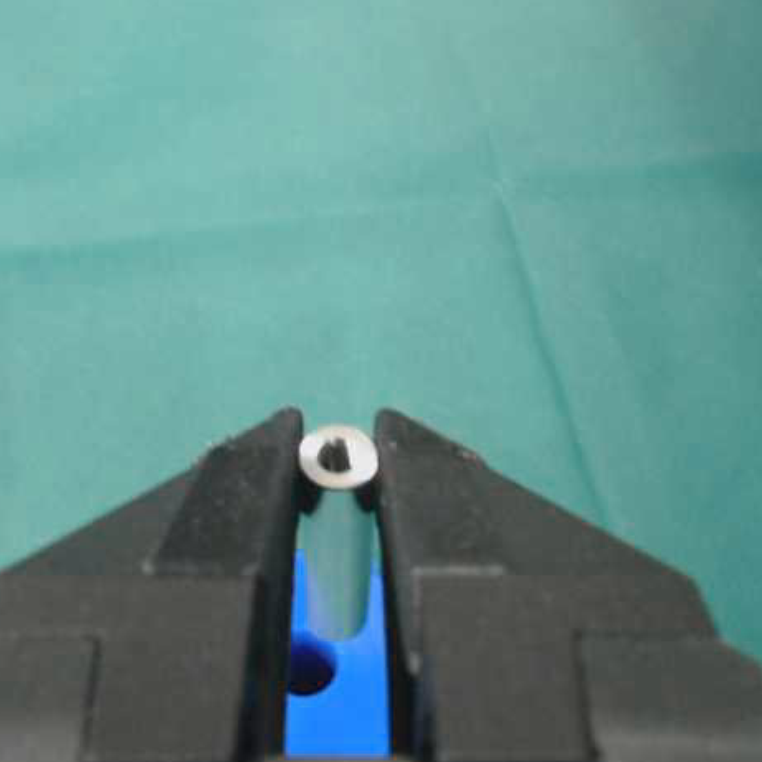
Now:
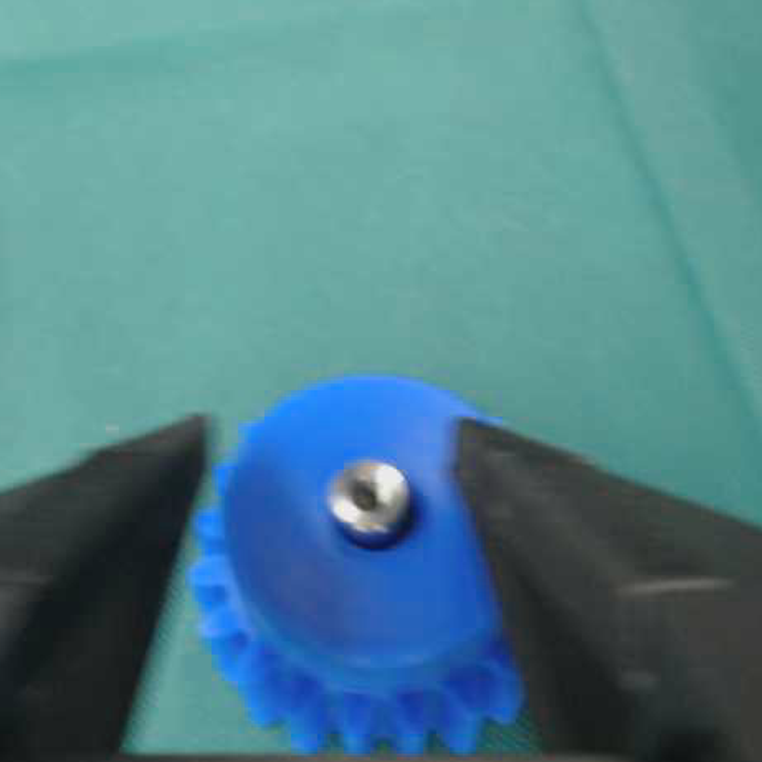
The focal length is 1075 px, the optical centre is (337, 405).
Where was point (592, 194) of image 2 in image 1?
[502, 381]
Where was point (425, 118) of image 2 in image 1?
[367, 311]
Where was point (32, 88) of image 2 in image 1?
[40, 277]
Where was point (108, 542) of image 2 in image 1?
on the gripper
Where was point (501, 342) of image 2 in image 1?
hidden
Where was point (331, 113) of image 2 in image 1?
[289, 305]
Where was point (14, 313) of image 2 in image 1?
[18, 474]
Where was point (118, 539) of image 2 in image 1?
on the gripper
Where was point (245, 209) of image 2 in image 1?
[214, 387]
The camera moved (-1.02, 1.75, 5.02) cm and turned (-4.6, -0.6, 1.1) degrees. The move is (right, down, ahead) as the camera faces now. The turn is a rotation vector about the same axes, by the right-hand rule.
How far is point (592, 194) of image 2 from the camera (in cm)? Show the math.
In image 1: (502, 381)
Lens distortion: small
Without the rotation = (502, 381) rotated by (4.6, 0.6, -1.1) degrees = (513, 291)
Disparity in y = 291 - 194 = 97 px
Pixels from centre = 291 - 405 = -114 px
Depth = (focal length * move down - pixels from centre * move ahead) / disparity = (1075 * 1.75 - (-114) * 5.02) / 97 = (1881.25 - (-572.28)) / 97 = 2453.53 / 97 = 25.3 cm
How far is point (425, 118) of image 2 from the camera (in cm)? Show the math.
In image 1: (367, 311)
Lens distortion: small
Without the rotation = (367, 311) rotated by (4.6, 0.6, -1.1) degrees = (376, 223)
Disparity in y = 223 - 118 = 105 px
Pixels from centre = 223 - 405 = -182 px
Depth = (focal length * move down - pixels from centre * move ahead) / disparity = (1075 * 1.75 - (-182) * 5.02) / 105 = (1881.25 - (-913.64)) / 105 = 2794.89 / 105 = 26.6 cm
